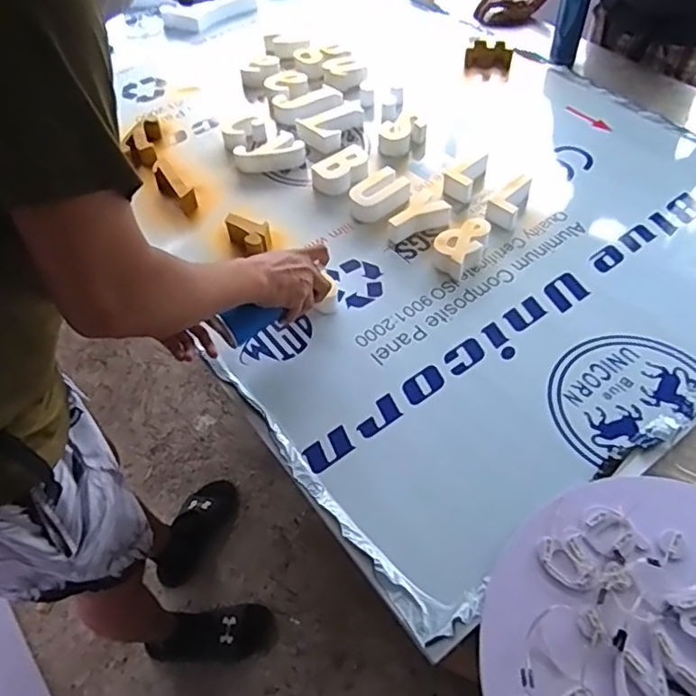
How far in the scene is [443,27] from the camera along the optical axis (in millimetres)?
1620

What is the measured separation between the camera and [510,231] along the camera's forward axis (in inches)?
43.34

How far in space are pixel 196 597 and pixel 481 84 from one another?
4.770 feet

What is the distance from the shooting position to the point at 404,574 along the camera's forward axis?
2.365 feet

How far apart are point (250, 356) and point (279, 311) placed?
0.318ft

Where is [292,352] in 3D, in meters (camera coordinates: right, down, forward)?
(-0.087, 0.008, 0.944)

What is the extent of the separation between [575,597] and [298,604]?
2.959 ft

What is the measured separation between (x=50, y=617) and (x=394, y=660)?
85.7cm

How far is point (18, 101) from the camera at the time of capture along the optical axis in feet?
1.626

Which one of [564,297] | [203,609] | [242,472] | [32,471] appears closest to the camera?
[32,471]

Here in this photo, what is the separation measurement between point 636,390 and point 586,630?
360mm

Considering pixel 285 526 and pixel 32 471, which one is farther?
pixel 285 526

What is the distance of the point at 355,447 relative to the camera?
83.1 cm

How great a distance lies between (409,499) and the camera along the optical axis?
788 mm

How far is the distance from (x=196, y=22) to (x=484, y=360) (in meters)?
1.299

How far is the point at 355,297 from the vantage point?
1.012 metres

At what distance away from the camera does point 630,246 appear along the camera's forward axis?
108.3cm

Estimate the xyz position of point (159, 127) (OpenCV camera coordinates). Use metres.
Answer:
(-0.408, -0.476, 1.292)

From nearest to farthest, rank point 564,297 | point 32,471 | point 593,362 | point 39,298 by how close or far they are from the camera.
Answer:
point 39,298 → point 32,471 → point 593,362 → point 564,297

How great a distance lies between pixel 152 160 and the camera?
4.056 feet

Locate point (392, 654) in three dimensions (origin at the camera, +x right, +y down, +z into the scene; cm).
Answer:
(10.2, 70.1, 136.7)

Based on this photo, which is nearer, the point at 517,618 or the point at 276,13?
the point at 517,618

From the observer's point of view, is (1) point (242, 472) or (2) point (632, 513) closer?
(2) point (632, 513)
